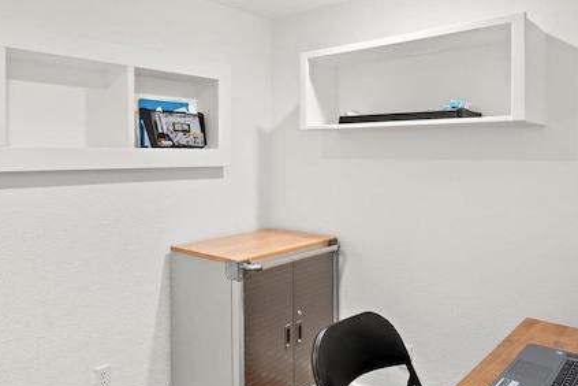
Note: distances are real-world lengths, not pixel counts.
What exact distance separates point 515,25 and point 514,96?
285mm

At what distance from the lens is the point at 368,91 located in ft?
9.16

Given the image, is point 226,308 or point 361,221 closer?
point 226,308

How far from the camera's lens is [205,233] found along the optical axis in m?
2.82

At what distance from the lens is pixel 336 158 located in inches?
115

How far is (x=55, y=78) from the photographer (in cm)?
217

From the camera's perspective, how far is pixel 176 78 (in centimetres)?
267

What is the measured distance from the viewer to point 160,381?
8.55 ft

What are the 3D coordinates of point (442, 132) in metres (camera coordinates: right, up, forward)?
(0.76, 0.31, 2.53)

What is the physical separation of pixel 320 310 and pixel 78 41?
6.14 ft

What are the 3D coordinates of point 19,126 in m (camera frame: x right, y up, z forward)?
(-1.16, 0.29, 2.04)

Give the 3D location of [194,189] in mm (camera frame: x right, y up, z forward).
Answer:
(-532, 20, 2743)

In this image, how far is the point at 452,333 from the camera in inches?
101

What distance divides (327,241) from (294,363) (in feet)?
2.23

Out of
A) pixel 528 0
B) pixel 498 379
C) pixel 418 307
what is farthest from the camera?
pixel 418 307

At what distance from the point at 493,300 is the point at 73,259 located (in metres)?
1.96

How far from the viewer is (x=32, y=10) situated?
6.65ft

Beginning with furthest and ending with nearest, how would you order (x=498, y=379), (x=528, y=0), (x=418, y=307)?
(x=418, y=307) → (x=528, y=0) → (x=498, y=379)

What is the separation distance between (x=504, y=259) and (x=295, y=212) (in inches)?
48.6

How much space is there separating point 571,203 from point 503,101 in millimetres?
530

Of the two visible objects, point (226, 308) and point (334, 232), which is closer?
point (226, 308)

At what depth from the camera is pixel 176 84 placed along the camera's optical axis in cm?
270

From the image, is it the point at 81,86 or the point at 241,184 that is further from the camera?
the point at 241,184
